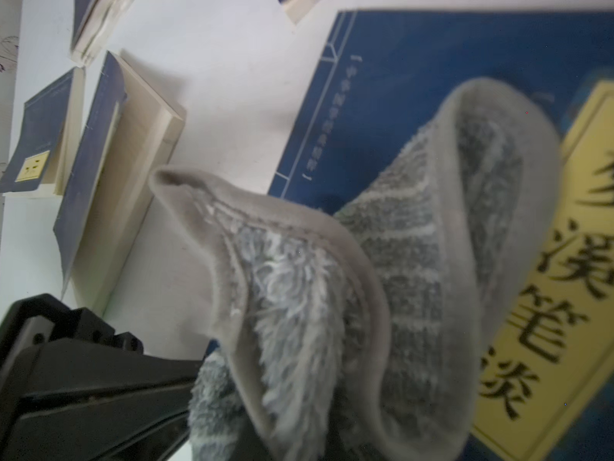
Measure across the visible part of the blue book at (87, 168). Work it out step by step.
True span ≈ 16.0 cm
Endpoints: (60, 258), (119, 65)
Span in pixels = √((119 − 60)² + (258 − 65)²) = 202 px
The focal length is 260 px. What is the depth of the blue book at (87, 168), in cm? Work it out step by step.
Depth = focal length × true span / span in pixels = 260 × 16.0 / 202 = 20.6 cm
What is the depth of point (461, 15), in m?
0.086
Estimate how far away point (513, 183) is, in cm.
7.2
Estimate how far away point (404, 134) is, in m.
0.094
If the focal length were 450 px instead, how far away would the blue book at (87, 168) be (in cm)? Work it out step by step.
Depth = focal length × true span / span in pixels = 450 × 16.0 / 202 = 35.6 cm
